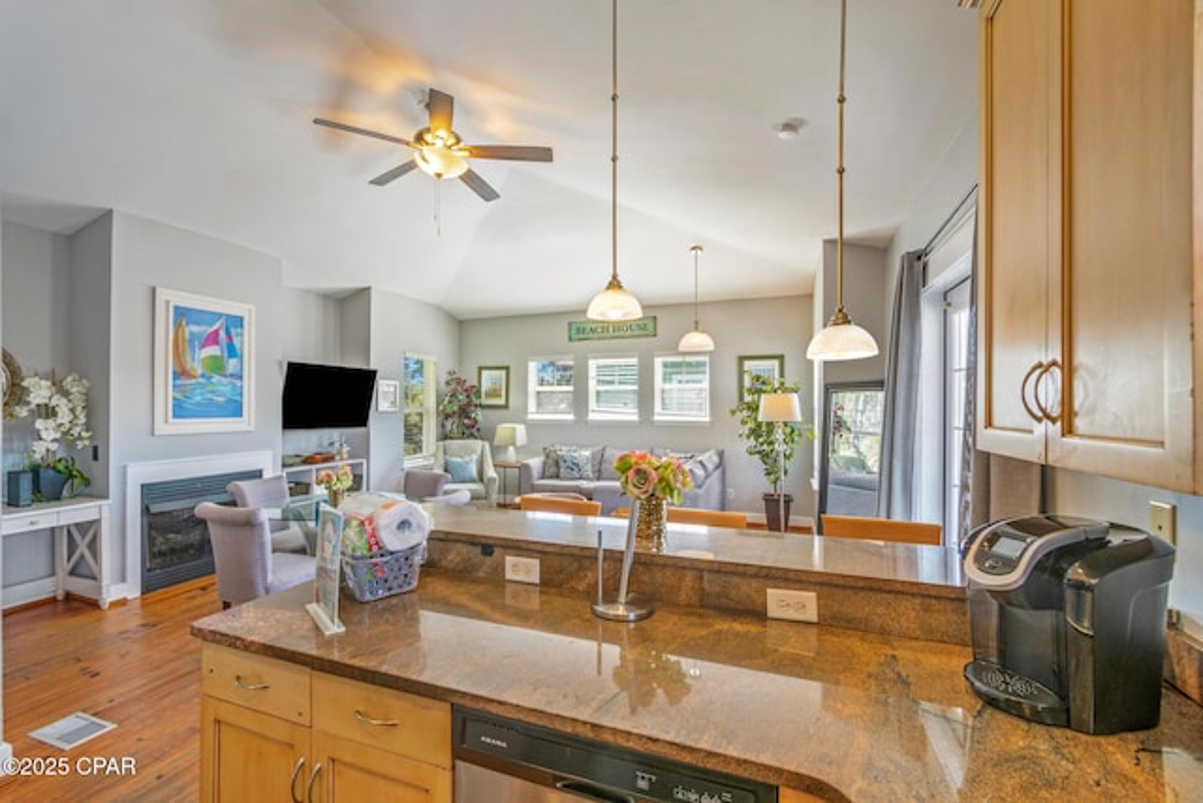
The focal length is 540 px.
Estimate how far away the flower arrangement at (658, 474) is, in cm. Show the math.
Edge pixels: (614, 468), (692, 476)
Actual size ≈ 25.0 cm
Size in the image = √((692 − 614)² + (476 − 468)²) = 78 px
Depth = focal length × actual size / size in the image = 540 × 25.0 / 78 = 173.1 cm
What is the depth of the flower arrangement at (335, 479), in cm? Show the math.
Edge pixels: (315, 478), (354, 478)
Actual size ≈ 29.1 cm
Size in the image = 354 − 315 = 39 px
Depth = focal length × actual size / size in the image = 540 × 29.1 / 39 = 402.9 cm
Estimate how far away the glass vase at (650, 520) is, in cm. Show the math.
Edge pixels: (650, 496), (649, 551)
Actual size ≈ 18.0 cm
Size in the image = √((650 − 649)² + (551 − 496)²) = 55 px
Depth = focal length × actual size / size in the image = 540 × 18.0 / 55 = 176.7 cm
